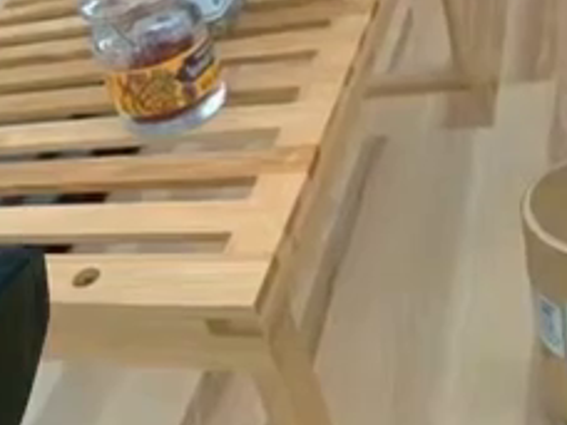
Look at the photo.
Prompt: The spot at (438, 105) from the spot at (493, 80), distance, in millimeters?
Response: Around 47 mm, point to point.

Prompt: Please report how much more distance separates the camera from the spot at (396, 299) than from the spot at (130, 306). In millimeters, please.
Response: 233 mm behind.

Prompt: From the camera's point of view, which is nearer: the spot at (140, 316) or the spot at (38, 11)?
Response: The spot at (140, 316), I think.

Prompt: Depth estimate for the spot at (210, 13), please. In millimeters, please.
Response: I'd say 341 mm.

